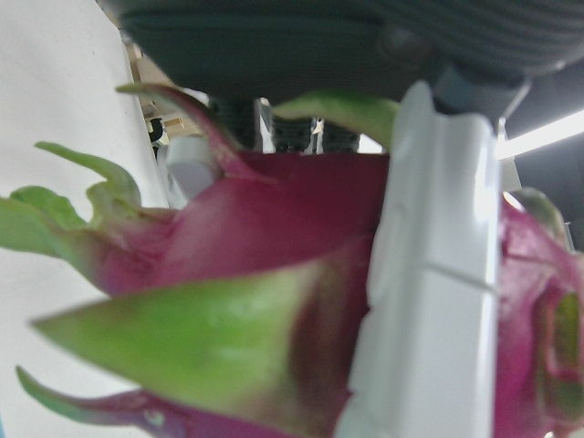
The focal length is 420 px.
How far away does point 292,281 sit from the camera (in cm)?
8.3

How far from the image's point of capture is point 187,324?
0.081 metres

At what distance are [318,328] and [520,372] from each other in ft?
0.131

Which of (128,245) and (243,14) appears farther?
(128,245)

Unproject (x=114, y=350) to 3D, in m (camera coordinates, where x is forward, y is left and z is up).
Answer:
(0.082, 0.035, -0.026)

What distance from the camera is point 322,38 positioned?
7.8 cm

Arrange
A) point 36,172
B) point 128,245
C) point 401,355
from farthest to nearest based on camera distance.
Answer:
point 36,172 → point 128,245 → point 401,355

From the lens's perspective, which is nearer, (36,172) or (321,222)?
(321,222)

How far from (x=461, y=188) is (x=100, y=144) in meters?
0.836

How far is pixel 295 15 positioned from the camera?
0.076 m

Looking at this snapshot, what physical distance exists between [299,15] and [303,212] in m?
0.039

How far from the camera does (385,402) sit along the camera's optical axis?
64 millimetres

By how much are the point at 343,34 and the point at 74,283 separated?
559mm

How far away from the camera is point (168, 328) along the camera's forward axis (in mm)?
81

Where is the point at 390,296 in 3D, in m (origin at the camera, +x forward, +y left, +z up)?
(0.070, -0.016, -0.013)

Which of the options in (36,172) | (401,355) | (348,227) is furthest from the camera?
(36,172)

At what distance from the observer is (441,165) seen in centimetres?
7.2

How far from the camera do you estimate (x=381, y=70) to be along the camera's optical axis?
8.6 cm

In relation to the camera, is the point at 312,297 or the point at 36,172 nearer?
the point at 312,297

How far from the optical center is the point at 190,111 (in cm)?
11.5

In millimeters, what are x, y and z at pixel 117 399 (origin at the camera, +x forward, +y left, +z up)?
(120, 50, -52)

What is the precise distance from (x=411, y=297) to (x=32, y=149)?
1.930 feet

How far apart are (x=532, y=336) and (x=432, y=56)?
58mm
